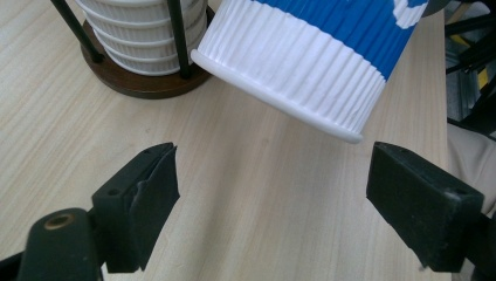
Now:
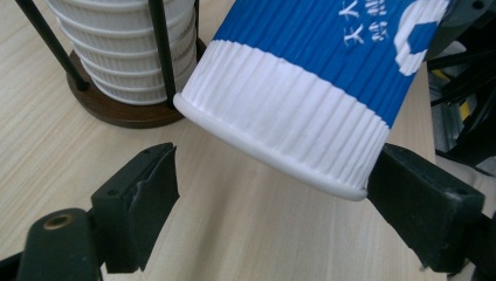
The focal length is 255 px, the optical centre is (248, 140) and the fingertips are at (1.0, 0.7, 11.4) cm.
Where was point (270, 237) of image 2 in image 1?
[283, 199]
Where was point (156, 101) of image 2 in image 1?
[169, 71]
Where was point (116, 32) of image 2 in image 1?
[129, 1]
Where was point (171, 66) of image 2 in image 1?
[183, 34]
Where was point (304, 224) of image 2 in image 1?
[315, 188]
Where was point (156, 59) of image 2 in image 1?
[168, 28]
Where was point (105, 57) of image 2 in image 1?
[119, 28]
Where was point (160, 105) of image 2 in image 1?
[173, 76]
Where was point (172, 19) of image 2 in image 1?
out of view
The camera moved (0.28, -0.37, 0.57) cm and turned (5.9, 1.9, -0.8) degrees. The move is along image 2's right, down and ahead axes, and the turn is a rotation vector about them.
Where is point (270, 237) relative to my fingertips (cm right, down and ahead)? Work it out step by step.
In image 1: (283, 199)
Lens distortion: small
With the camera's turn undone = (283, 199) rotated by (-5.9, -1.9, 0.8) degrees = (274, 228)
Parallax in y = 228 - 237 = -9 px, too small to triangulate
Depth ≈ 16.5 cm
Right of the camera = (x - centre x) × depth / focal length = (270 - 248) × 16.5 / 255 = 1.4 cm
Down from the camera = (y - centre y) × depth / focal length = (237 - 140) × 16.5 / 255 = 6.3 cm
Offset = (right, down, depth) - fingertips = (1.4, 6.3, 16.5) - (1.0, 0.7, 11.4) = (0.4, 5.6, 5.1) cm
If I closed now, would that point be between the fingertips? no
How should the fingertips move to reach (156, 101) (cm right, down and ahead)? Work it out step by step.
In image 1: (169, 71)
Lens distortion: small
With the camera's turn undone = (169, 71) rotated by (-5.9, -1.9, 0.8) degrees = (162, 97)
Parallax in x = 162 - 156 = 6 px, too small to triangulate
Depth ≈ 18.0 cm
Right of the camera = (x - centre x) × depth / focal length = (156 - 248) × 18.0 / 255 = -6.5 cm
Down from the camera = (y - centre y) × depth / focal length = (101 - 140) × 18.0 / 255 = -2.8 cm
Offset = (right, down, depth) - fingertips = (-6.5, -2.8, 18.0) - (1.0, 0.7, 11.4) = (-7.5, -3.5, 6.6) cm
If I closed now, would that point be between the fingertips? no
